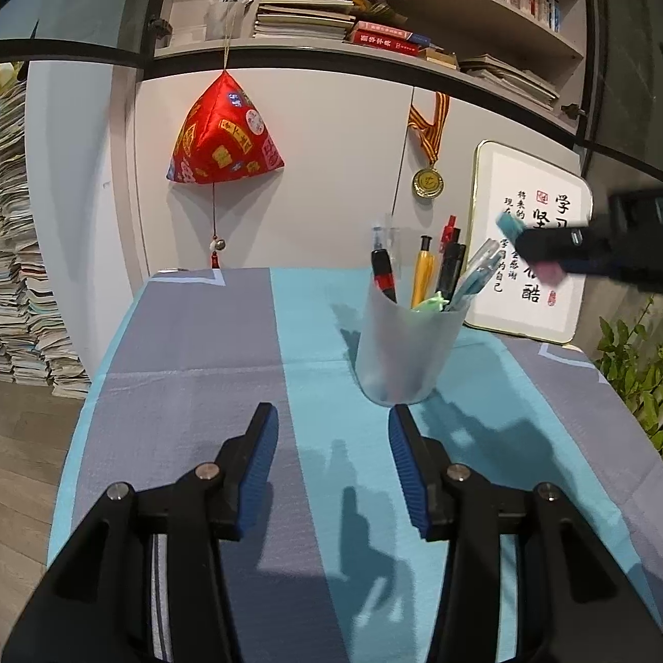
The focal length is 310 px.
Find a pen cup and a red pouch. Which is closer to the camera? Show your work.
Pen cup: at (405, 346), depth ≈ 21.2 cm
Red pouch: at (223, 141), depth ≈ 34.6 cm
Compare the depths: 21.2 < 34.6
Answer: pen cup
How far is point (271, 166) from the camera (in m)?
0.484
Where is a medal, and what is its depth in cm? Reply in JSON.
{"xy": [427, 182], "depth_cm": 56.1}
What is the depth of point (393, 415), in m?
0.114
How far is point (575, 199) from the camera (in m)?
0.307
